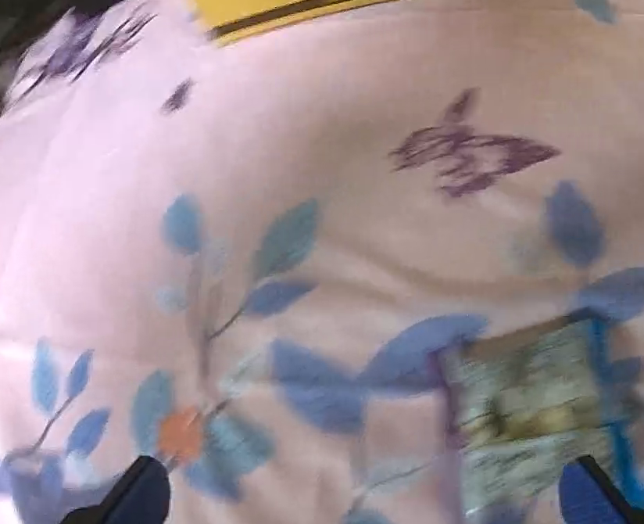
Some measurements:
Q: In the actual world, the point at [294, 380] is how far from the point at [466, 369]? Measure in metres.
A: 0.069 metres.
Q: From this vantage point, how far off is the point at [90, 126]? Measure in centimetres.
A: 33.9 centimetres.
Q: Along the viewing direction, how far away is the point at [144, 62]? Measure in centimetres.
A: 35.7 centimetres.
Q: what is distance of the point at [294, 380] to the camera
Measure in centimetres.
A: 18.8 centimetres.
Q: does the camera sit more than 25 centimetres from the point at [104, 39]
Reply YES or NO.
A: YES.
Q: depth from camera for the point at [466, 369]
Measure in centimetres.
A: 15.7 centimetres.
